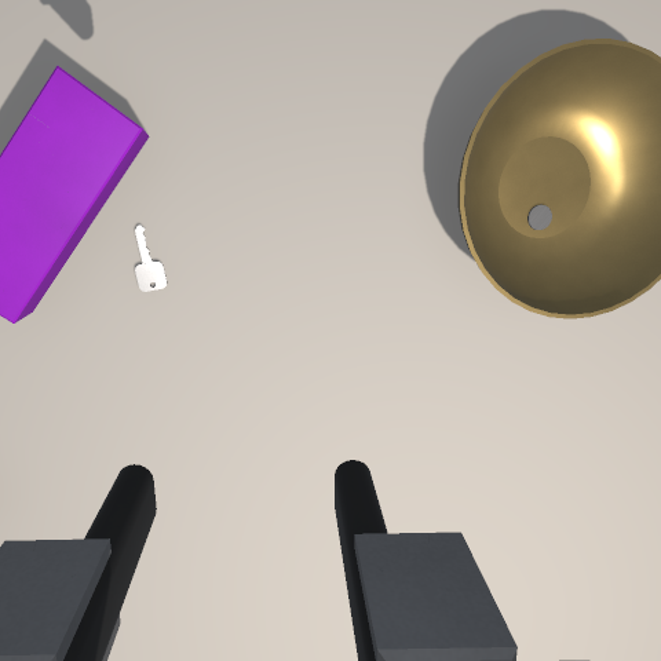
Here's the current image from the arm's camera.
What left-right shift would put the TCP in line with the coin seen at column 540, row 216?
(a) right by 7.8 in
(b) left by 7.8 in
(a) right by 7.8 in
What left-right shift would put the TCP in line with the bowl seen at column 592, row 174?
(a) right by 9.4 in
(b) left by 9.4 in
(a) right by 9.4 in
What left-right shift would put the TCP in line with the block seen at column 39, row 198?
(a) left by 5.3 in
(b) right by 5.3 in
(a) left by 5.3 in
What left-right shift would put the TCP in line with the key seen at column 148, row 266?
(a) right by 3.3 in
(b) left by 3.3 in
(b) left by 3.3 in
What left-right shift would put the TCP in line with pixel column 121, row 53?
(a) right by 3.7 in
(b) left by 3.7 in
(b) left by 3.7 in
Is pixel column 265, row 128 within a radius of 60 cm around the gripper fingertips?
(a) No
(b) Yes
(b) Yes
